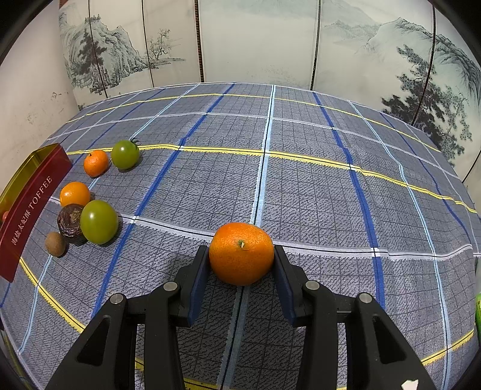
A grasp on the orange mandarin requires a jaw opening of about 3.8 centimeters.
